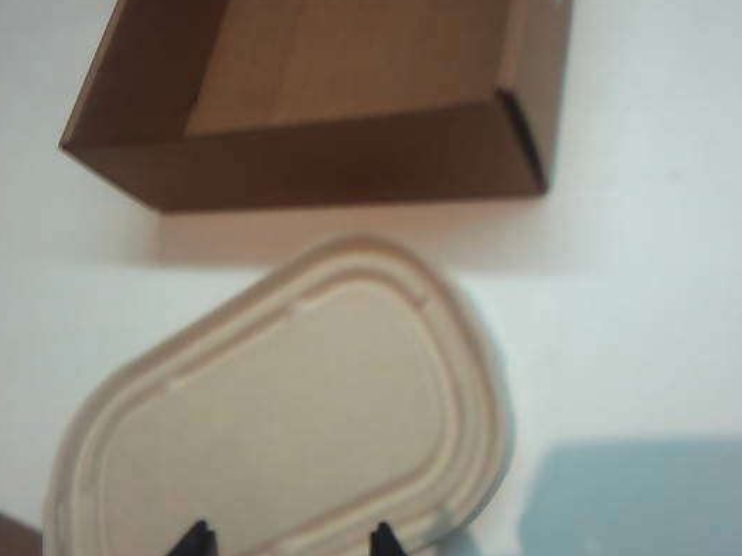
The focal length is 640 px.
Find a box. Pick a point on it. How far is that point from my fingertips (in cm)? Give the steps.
Where the fingertips would meet: pixel (294, 547), depth ≈ 9.6 cm
Box: pixel (320, 78), depth ≈ 32.2 cm
Forward = object depth − fingertip depth = 32.2 − 9.6 = 22.6 cm
Right of the fingertips ≈ -0.8 cm
Down from the fingertips ≈ -14.6 cm
Straight-line distance = √(forward² + right² + down²) = √(22.6² + (-0.8)² + (-14.6)²) = 26.9 cm
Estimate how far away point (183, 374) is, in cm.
28.7
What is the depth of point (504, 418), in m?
0.21
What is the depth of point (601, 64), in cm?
25.5
